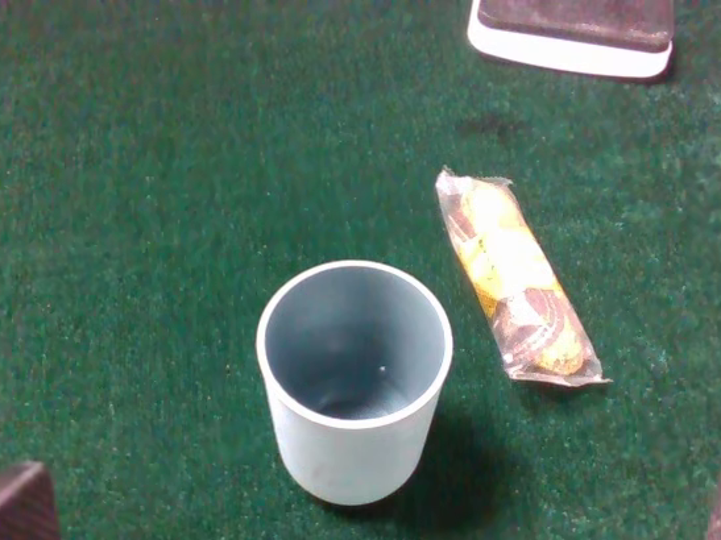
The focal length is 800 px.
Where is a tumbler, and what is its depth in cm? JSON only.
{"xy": [353, 381], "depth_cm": 38.2}
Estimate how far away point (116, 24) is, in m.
0.537
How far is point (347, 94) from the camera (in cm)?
51.1
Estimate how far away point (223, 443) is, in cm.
38.3
